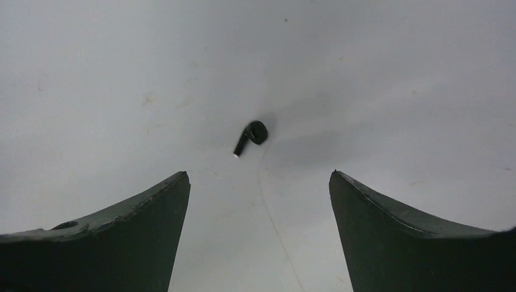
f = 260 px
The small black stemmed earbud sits 2.3 inches from the gripper's fingertips.
